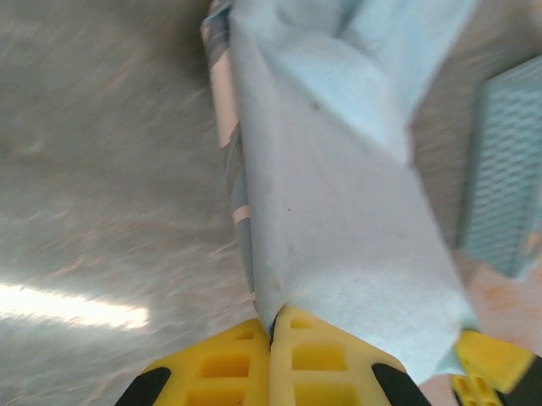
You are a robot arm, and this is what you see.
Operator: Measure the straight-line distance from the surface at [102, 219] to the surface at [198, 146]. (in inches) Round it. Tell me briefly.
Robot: About 3 inches apart.
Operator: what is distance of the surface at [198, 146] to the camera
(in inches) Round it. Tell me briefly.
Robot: Close to 8 inches.
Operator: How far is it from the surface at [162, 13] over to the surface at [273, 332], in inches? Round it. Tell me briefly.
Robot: Best guess: 7 inches.
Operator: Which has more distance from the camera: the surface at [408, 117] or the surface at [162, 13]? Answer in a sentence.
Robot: That's the surface at [408, 117].
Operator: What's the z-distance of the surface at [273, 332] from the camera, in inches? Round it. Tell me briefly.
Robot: Estimated at 3 inches.
